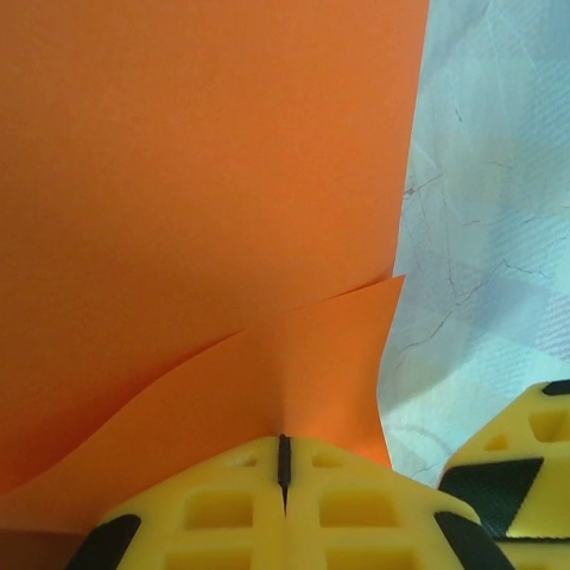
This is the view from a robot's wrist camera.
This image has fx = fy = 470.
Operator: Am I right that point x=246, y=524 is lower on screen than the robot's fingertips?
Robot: Yes.
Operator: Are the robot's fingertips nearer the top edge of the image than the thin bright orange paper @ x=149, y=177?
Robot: No.
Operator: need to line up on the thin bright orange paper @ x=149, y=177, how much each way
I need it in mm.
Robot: About 17 mm to the left and 60 mm up.
